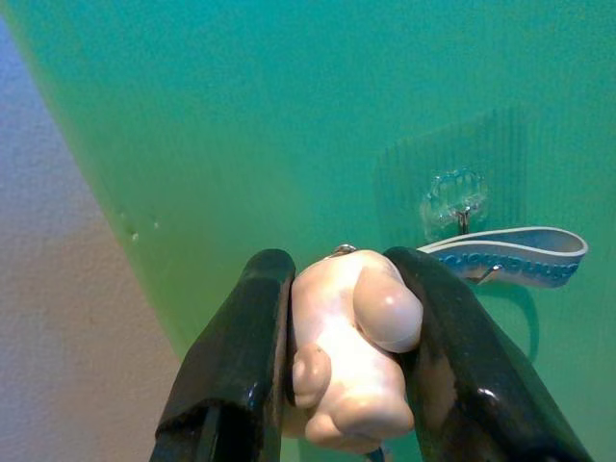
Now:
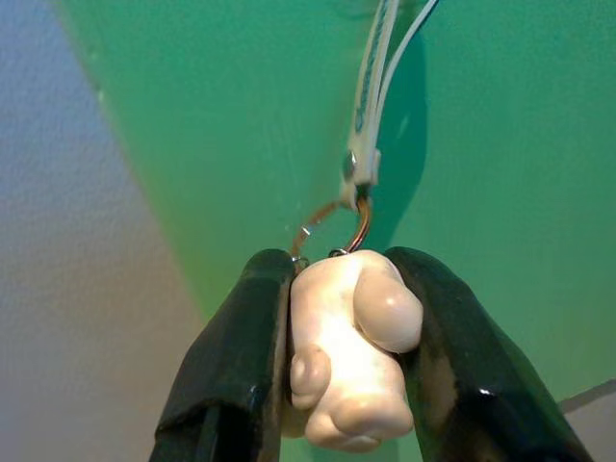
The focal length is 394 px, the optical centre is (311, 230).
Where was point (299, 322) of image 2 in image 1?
moved
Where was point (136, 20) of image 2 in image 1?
hidden
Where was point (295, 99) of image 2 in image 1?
hidden
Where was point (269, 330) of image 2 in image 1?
on the gripper
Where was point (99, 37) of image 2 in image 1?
hidden
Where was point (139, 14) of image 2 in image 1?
hidden
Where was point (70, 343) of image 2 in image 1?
out of view
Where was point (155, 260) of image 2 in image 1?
out of view
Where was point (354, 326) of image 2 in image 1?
moved
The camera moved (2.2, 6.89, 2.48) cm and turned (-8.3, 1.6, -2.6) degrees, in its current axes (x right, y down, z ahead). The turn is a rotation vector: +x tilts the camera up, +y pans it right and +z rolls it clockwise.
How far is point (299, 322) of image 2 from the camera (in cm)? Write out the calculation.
Match in image 1: it moved, so can't triangulate
Estimated depth: about 7.6 cm
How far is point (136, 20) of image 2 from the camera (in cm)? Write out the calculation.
Match in image 1: hidden, so can't triangulate
Estimated depth: about 9.9 cm
